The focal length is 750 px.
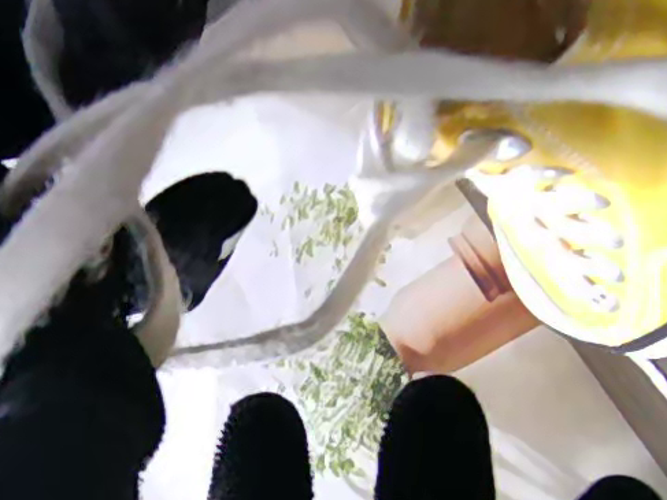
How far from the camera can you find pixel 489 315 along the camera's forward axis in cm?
53.4

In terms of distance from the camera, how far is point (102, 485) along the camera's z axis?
0.06 metres

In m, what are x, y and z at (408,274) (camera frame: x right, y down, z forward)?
(0.053, 0.020, 0.568)

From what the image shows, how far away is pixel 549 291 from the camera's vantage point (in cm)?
21.7

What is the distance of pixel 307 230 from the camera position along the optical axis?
62.6 cm

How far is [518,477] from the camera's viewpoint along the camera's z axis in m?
0.48

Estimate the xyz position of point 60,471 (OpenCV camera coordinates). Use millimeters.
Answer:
(-24, 20, 62)

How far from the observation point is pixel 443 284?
1.827ft

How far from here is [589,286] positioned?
194 mm

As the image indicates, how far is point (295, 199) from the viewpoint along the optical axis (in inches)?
25.31

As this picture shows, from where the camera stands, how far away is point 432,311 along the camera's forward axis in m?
0.55
